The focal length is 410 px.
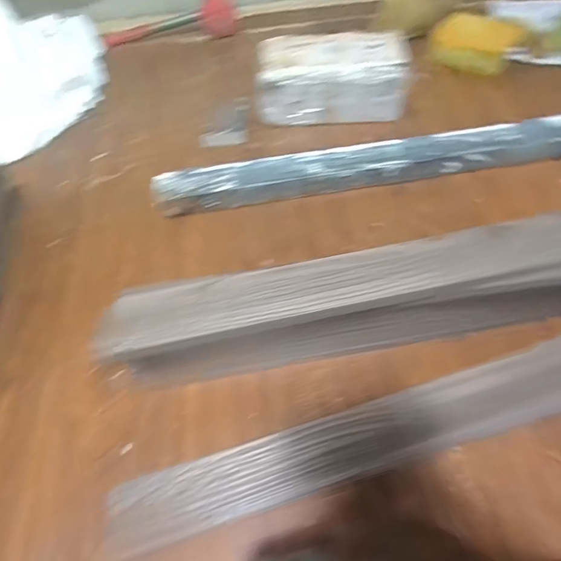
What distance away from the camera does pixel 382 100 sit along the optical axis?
0.646 meters

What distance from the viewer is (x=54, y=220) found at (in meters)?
0.598

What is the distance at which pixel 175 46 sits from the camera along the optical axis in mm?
938

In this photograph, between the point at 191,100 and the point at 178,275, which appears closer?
the point at 178,275

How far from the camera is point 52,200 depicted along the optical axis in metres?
0.623

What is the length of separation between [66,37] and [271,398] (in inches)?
35.93

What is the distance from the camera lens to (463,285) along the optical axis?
34.4 cm

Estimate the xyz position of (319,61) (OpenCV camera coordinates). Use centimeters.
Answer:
(6.0, -34.0, 63.3)

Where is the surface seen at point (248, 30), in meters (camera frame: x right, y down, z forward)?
(-0.075, -0.577, 0.944)

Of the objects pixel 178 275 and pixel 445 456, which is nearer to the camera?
pixel 445 456

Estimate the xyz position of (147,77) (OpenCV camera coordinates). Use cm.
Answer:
(-28.1, -42.9, 86.1)

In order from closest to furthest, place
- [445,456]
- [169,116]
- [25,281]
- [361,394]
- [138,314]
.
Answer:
1. [138,314]
2. [445,456]
3. [361,394]
4. [25,281]
5. [169,116]

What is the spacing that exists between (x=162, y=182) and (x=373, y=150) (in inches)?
12.21

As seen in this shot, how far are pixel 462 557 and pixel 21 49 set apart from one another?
0.989 meters

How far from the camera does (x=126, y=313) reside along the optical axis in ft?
1.069

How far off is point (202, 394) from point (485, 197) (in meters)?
0.474

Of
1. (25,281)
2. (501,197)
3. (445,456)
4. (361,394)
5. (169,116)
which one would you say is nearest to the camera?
(445,456)

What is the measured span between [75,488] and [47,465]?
1.54 inches

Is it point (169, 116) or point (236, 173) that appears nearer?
point (236, 173)

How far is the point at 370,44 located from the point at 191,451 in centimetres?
62.7

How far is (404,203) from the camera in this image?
584 mm

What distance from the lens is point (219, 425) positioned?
0.419 m

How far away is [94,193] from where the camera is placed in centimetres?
63.0
